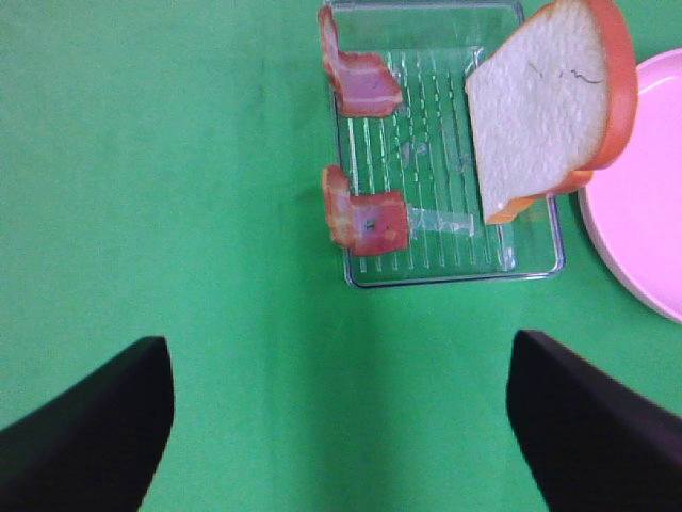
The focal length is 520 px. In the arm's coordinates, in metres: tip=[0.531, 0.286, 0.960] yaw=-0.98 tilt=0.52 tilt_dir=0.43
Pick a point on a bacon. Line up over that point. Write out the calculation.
Bacon: at (368, 91)
Spot straight below the gripper: (299, 332)
Error right in the image ≈ 0.045 m
Error up in the image ≈ 0.170 m
Image right, in the arm's axes = (cos(yaw), sin(yaw)) = (cos(-0.98), sin(-0.98)) = (0.557, -0.830)
Image up, in the arm's axes = (-sin(yaw), cos(yaw)) = (0.830, 0.557)
Move = error right × image right + error up × image up = 0.045 × (0.557, -0.830) + 0.170 × (0.830, 0.557) = (0.166, 0.057) m
New position = tip + move = (0.531, 0.286) + (0.166, 0.057) = (0.697, 0.343) m
Length of the move = √(0.166² + 0.057²) = 0.176 m
Lined up already (within 0.02 m)? 0.176 ≥ 0.02, so no
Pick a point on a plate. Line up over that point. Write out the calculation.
Plate: at (631, 202)
Spot straight below the gripper: (299, 332)
Error right in the image ≈ 0.230 m
Error up in the image ≈ 0.094 m
Image right, in the arm's axes = (cos(yaw), sin(yaw)) = (cos(-0.98), sin(-0.98)) = (0.557, -0.830)
Image up, in the arm's axes = (-sin(yaw), cos(yaw)) = (0.830, 0.557)
Move = error right × image right + error up × image up = 0.230 × (0.557, -0.830) + 0.094 × (0.830, 0.557) = (0.206, -0.139) m
New position = tip + move = (0.531, 0.286) + (0.206, -0.139) = (0.737, 0.147) m
Length of the move = √(0.206² + (-0.139)²) = 0.249 m
Lined up already (within 0.02 m)? 0.249 ≥ 0.02, so no
